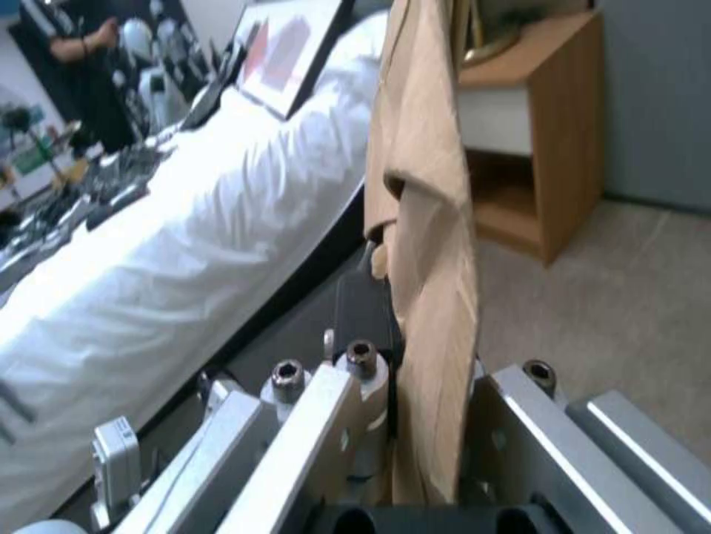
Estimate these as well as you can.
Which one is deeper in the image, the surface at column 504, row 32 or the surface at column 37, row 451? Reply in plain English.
Out of the surface at column 37, row 451 and the surface at column 504, row 32, the one further from the camera is the surface at column 504, row 32.

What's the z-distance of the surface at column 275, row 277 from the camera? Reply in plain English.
The distance between the lens and the surface at column 275, row 277 is 104.0cm.

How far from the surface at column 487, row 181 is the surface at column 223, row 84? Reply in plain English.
The Euclidean distance from the surface at column 223, row 84 to the surface at column 487, row 181 measures 134.4cm.

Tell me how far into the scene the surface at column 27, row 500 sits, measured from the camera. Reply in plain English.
The surface at column 27, row 500 lies at roughly 82.2cm from the camera.

